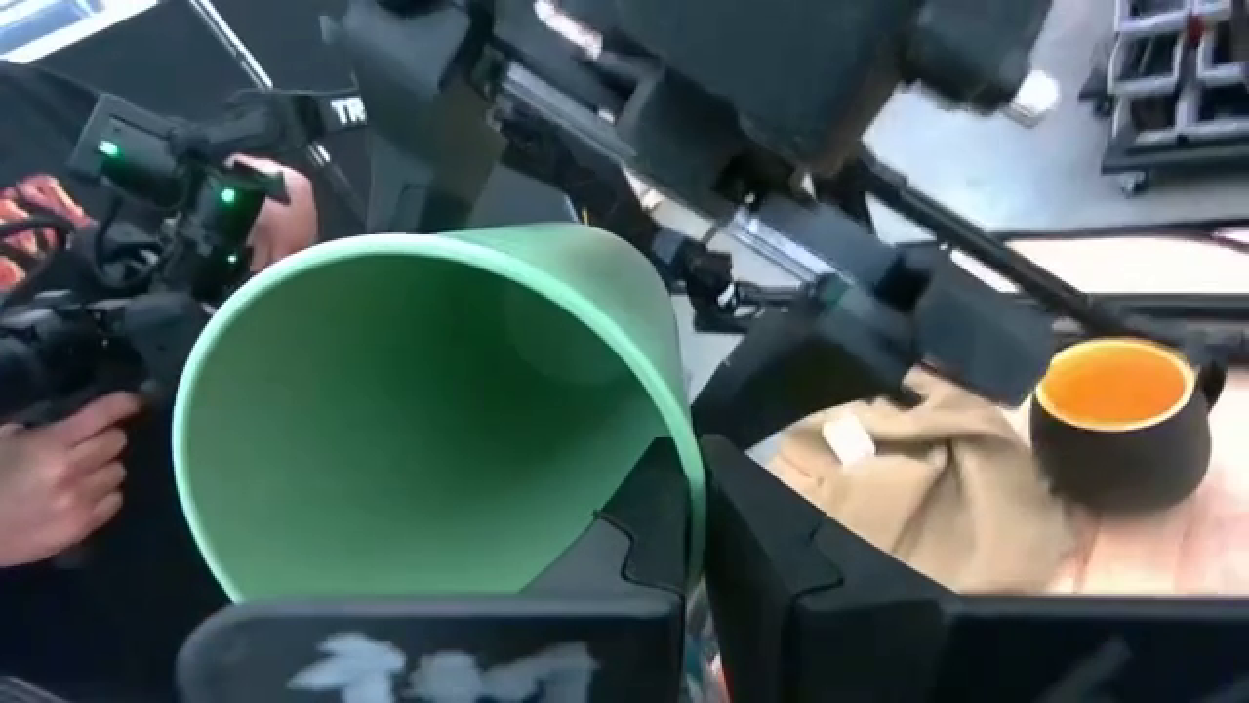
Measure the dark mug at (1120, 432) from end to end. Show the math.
Actual size ≈ 12.4 cm
Edges: (1110, 510), (1134, 340)
Size in pixels = √((1134 - 1110)² + (510 - 340)²) = 172 px
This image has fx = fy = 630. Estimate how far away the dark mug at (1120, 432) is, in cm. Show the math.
Depth = focal length × actual size / size in pixels = 630 × 12.4 / 172 = 45.4 cm
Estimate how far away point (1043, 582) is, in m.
0.448
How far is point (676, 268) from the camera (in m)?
0.814
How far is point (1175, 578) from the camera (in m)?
0.424
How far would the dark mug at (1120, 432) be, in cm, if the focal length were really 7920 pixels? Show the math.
Depth = focal length × actual size / size in pixels = 7920 × 12.4 / 172 = 571.0 cm
